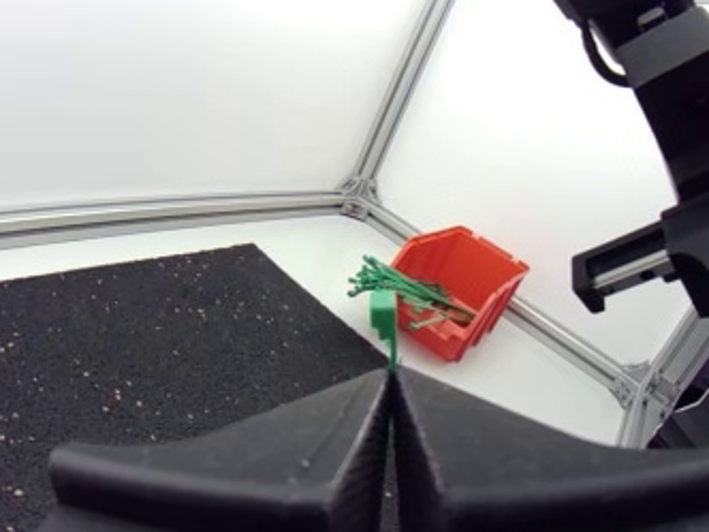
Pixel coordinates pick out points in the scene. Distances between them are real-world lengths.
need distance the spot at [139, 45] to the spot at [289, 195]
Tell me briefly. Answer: About 0.423 m apart.
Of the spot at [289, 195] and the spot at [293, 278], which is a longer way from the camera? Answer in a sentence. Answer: The more distant is the spot at [289, 195].
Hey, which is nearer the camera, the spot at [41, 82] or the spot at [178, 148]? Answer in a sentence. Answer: It looks like the spot at [41, 82] is nearer.
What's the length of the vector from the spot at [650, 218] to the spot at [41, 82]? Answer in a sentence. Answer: It's about 0.925 m.
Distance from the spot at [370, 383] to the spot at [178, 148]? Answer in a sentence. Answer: The distance is about 0.665 m.
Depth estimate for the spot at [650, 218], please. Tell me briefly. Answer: Estimated at 0.716 m.
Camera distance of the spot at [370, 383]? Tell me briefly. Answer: Depth: 0.092 m.
